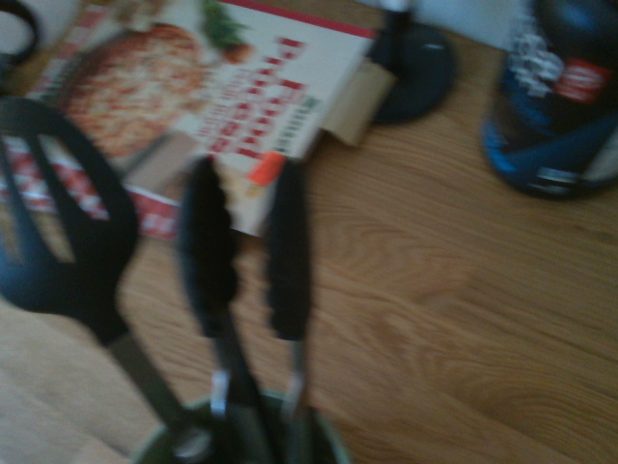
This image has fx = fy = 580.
Estimate the camera's range to point [439, 434].
41.4cm
What depth does the camera see point [593, 246] at?
44.3cm
Find the depth of point [315, 331].
45.2cm
What's the distance to point [312, 154] from the camera position?
50.6cm
What's the depth of point [19, 85] in this frame?
57.6cm
Determine whether point [222, 90] is positioned farther from the camera than point [568, 241].
Yes
